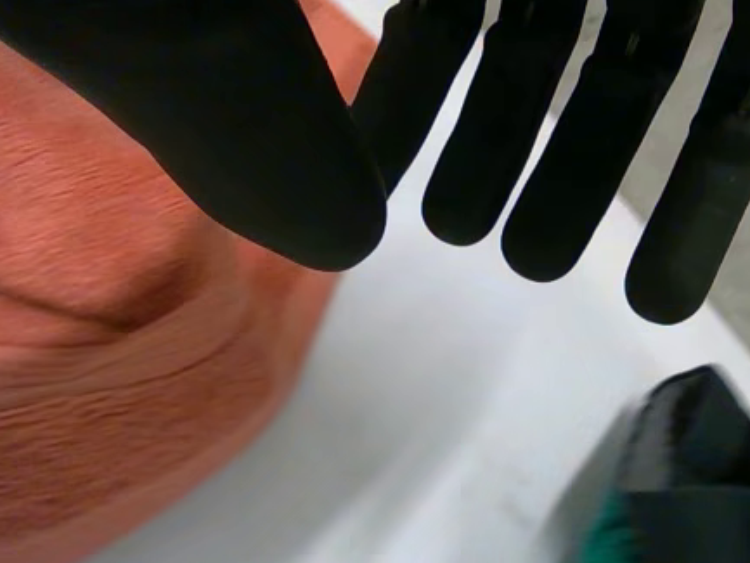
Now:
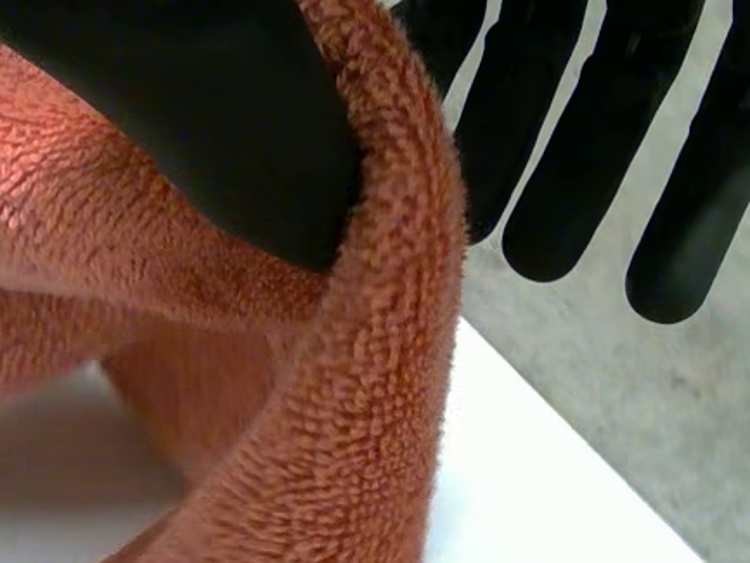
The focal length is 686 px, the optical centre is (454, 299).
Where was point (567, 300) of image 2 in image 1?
hidden
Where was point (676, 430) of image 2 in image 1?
out of view
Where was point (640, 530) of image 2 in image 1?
[712, 335]
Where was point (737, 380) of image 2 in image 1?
out of view
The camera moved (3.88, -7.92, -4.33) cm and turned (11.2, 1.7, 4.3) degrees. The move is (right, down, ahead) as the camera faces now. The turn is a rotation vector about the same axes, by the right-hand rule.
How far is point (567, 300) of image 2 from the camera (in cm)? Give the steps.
Same point in image 1: hidden, so can't triangulate
Depth ≈ 63.8 cm
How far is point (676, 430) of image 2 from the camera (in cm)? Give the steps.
Same point in image 1: out of view, so can't triangulate
Depth ≈ 62.2 cm
